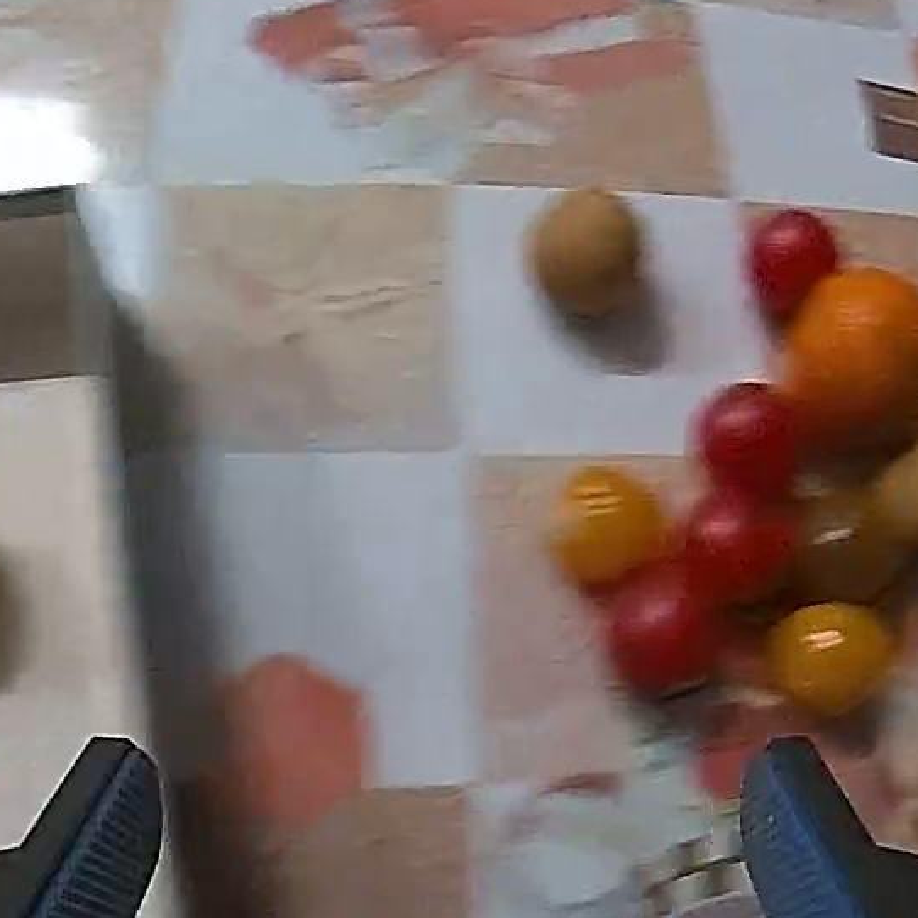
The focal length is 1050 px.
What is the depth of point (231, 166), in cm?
22.3
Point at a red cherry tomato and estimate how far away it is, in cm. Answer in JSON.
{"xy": [747, 429], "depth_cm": 19.4}
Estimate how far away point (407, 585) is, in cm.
19.7
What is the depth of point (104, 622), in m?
0.186
